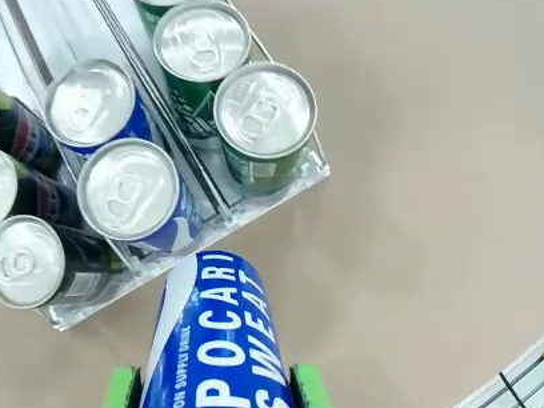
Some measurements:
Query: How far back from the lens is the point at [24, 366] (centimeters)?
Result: 34.5 cm.
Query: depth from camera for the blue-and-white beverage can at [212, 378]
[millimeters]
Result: 120 mm.
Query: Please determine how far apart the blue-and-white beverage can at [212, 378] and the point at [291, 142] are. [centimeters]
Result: 14.4 cm.
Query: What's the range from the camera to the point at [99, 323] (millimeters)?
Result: 354 mm.
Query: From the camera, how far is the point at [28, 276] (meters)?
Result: 0.237 m.
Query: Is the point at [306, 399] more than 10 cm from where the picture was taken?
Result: Yes.
